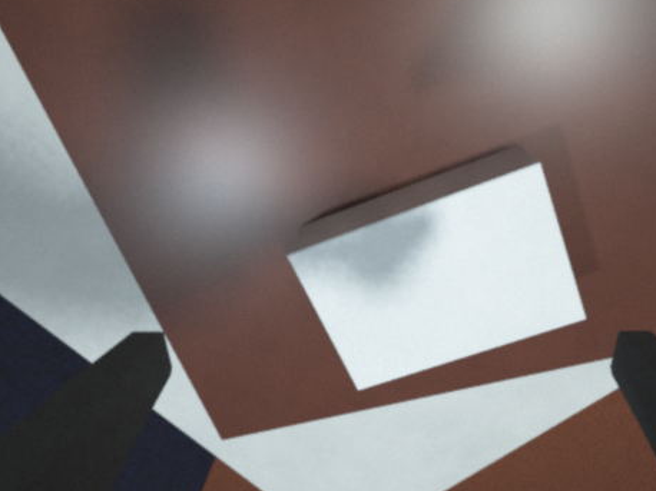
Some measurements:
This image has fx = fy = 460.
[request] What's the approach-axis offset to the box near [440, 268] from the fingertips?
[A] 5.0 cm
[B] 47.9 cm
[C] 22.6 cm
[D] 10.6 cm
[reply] D
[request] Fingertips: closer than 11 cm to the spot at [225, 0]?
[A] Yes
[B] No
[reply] B
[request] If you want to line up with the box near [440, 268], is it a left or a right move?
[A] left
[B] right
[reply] B
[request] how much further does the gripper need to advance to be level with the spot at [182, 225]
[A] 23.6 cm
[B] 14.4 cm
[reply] B
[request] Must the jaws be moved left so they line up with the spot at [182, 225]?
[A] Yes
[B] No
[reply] A
